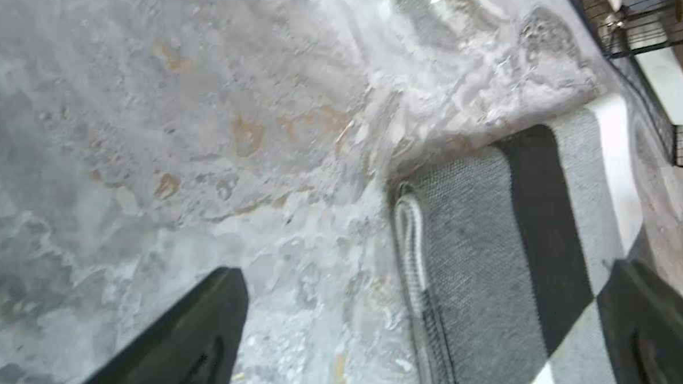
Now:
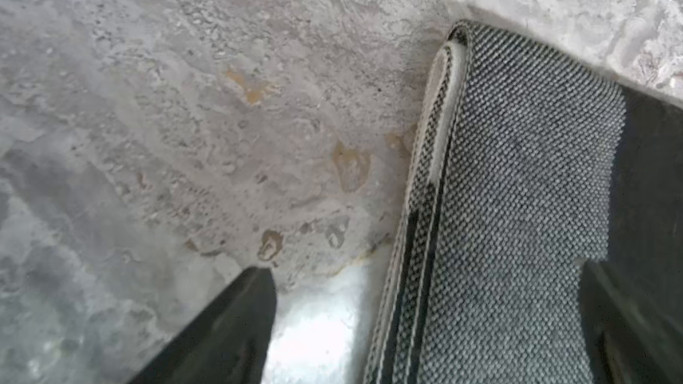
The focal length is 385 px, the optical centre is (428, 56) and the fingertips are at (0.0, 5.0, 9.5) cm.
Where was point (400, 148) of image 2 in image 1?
[288, 130]
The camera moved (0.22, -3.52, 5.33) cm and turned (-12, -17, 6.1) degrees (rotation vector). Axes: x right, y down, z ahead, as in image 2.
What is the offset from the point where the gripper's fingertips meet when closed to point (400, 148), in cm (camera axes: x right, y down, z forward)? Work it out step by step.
Same point in image 1: (288, 130)
Lens distortion: small
With the camera's turn undone = (288, 130) rotated by (12, 17, -6.1) degrees = (413, 54)
Shift in y = 54 - 148 = -94 px
Pixels from centre = 54 - 56 = -2 px
Depth = (focal length · move down - pixels from centre · move ahead) / shift = (385 · (-3.52) - (-2) · 5.33) / (-94) = (-1355.2 - (-10.66)) / (-94) = -1344.54 / (-94) = 14.3 cm
Right of the camera ≈ -1.1 cm
Down from the camera ≈ 3.2 cm
Offset = (right, down, depth) - fingertips = (-1.1, 3.2, 14.3) - (0.0, 5.0, 9.5) = (-1.1, -1.8, 4.8) cm
Between the fingers? no
